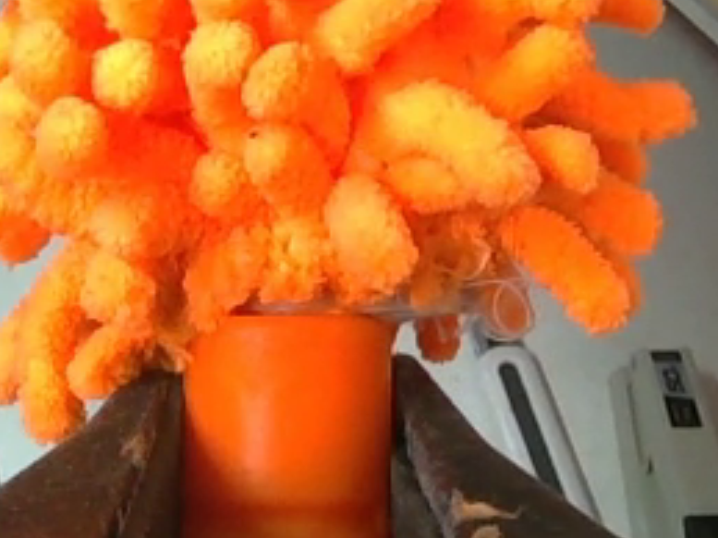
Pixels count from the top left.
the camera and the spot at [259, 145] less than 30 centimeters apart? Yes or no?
Yes
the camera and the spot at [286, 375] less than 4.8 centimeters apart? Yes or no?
No
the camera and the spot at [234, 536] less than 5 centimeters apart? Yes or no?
No
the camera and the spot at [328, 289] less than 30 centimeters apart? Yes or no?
Yes
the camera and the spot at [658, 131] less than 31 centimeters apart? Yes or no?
Yes
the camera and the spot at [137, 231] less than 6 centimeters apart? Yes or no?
No
